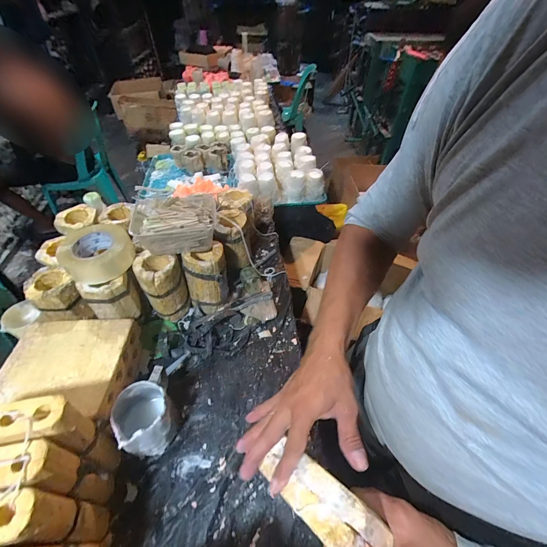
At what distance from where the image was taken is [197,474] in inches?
19.36

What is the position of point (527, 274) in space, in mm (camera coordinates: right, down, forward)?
(162, 1, 183)

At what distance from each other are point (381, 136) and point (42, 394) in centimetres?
264.3

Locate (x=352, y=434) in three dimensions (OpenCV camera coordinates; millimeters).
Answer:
(89, 180, 321)

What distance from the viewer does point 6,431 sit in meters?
0.35

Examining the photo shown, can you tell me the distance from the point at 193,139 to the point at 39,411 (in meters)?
1.16

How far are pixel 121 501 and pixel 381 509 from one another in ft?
1.38

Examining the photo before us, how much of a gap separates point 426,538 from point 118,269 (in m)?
0.60

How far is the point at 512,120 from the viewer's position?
0.19 meters

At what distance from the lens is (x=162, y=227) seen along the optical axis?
562 millimetres

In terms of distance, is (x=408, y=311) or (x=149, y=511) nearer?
(x=408, y=311)

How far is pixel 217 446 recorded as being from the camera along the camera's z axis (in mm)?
517

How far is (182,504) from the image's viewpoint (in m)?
0.46

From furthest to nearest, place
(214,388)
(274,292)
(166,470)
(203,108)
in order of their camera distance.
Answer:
(203,108) → (274,292) → (214,388) → (166,470)

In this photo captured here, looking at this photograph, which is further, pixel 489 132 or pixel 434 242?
pixel 434 242

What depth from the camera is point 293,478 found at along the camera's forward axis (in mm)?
311

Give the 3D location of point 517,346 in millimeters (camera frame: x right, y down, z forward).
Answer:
(166, 49, 194)

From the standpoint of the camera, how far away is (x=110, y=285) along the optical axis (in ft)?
1.85

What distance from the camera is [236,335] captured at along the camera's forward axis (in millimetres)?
655

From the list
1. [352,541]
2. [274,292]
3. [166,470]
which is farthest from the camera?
[274,292]

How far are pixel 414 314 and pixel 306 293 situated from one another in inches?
26.11

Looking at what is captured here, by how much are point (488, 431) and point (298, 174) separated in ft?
2.99

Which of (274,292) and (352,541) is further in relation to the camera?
(274,292)
